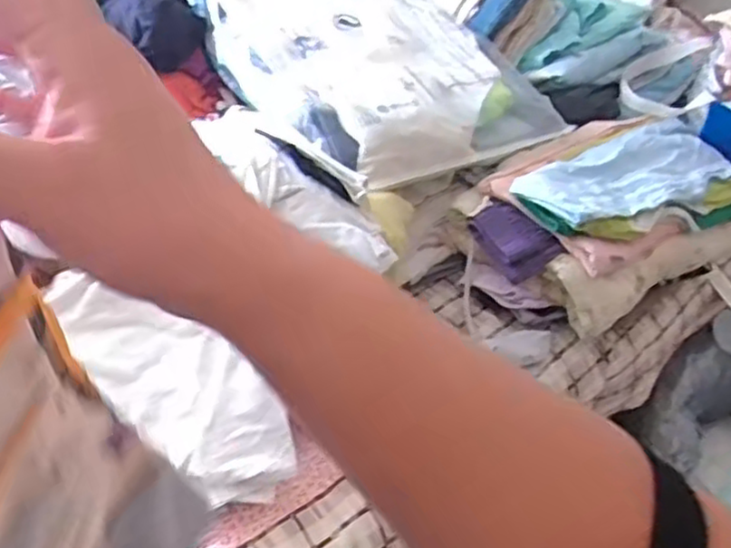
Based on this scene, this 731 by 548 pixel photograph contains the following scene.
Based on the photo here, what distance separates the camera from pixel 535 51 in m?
1.150

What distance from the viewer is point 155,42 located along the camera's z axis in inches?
43.85

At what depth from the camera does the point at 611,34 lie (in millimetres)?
1214

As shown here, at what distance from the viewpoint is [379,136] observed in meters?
0.948

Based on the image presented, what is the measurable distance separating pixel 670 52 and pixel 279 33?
67.4 cm

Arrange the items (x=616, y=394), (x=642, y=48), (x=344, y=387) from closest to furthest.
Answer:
(x=344, y=387), (x=616, y=394), (x=642, y=48)

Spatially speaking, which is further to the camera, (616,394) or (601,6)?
(601,6)

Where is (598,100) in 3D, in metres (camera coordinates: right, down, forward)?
(0.356, -0.270, 1.152)

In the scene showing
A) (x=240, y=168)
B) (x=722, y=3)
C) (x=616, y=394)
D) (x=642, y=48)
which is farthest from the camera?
(x=722, y=3)

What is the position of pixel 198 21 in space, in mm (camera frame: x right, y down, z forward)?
(-283, -430, 1191)

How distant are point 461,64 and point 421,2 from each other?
189 mm

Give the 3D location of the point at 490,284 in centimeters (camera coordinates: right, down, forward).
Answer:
(16.6, 1.4, 100.1)

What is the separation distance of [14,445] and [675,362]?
1139 mm

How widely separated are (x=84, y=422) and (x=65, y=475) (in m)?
0.028

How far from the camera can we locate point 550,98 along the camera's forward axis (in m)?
1.080

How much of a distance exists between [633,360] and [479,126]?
39.7 cm

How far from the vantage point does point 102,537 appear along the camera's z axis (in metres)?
0.407

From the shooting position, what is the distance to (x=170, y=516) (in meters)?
0.435

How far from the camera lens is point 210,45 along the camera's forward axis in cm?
117.3

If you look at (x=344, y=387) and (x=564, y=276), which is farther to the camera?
(x=564, y=276)

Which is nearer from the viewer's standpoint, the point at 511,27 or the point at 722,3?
the point at 511,27

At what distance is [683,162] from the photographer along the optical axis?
3.494 feet

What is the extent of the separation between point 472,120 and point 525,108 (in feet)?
0.382
